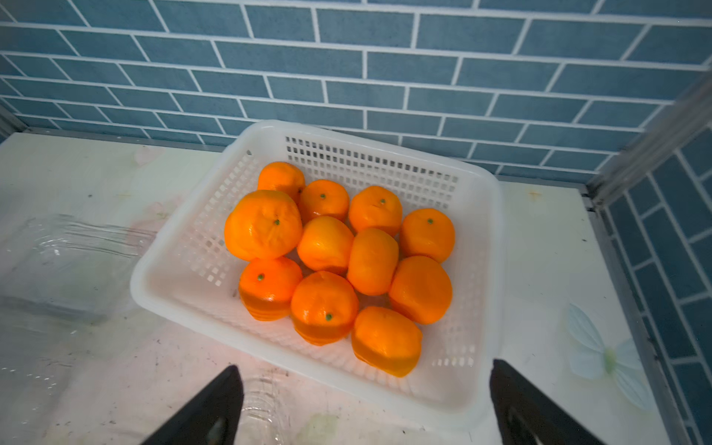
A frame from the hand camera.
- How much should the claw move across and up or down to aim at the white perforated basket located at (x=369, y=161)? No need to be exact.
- right 13 mm, up 9 mm
